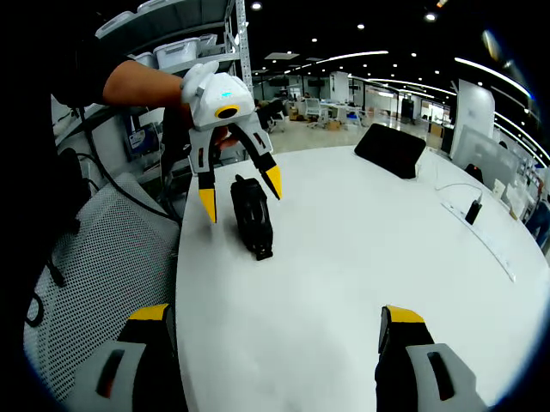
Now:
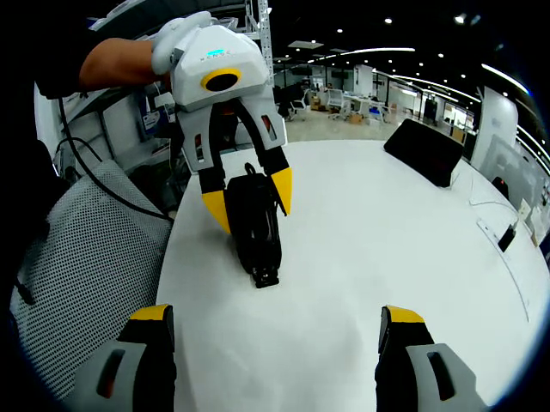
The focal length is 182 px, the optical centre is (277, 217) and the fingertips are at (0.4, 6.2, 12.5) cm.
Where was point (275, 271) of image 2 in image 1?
[269, 246]
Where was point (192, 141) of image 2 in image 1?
[197, 152]
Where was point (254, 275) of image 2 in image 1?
[254, 250]
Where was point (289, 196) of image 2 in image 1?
[279, 185]
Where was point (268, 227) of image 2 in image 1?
[262, 212]
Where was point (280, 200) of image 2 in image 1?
[274, 188]
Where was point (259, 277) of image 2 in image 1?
[258, 251]
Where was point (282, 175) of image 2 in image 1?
[273, 171]
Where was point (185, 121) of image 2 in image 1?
[194, 137]
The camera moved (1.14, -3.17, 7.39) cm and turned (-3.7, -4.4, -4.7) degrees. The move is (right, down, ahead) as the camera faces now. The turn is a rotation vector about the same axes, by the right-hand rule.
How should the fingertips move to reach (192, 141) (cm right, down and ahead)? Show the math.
Same point in image 1: (197, 152)
Lens distortion: too large to triangulate
Depth by eye: about 14.5 cm
Right of the camera: about -7.8 cm
Down from the camera: about -7.1 cm
From the fingertips = (right, down, depth) - fingertips = (-7.8, -7.1, 14.5) - (0.4, 6.2, 12.5) = (-8.2, -13.3, 2.0) cm
Would the fingertips close on that exact spot? no
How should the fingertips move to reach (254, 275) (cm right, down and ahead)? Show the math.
Same point in image 1: (254, 250)
Lens distortion: small
Corrected for the turn = (254, 250) rotated by (3.7, 4.4, 4.7) degrees = (266, 236)
Disparity in y = 236 - 275 = -39 px
Pixels from centre = 236 - 217 = 19 px
Depth = (focal length * move down - pixels from centre * move ahead) / disparity = (182 * (-3.17) - 19 * 7.39) / (-39) = (-576.94 - 140.41) / (-39) = -717.35 / (-39) = 18.4 cm
Right of the camera: about -2.4 cm
Down from the camera: about 6.2 cm
From the fingertips = (right, down, depth) - fingertips = (-2.4, 6.2, 18.4) - (0.4, 6.2, 12.5) = (-2.8, 0.0, 5.9) cm
Would the fingertips close on that exact spot? no
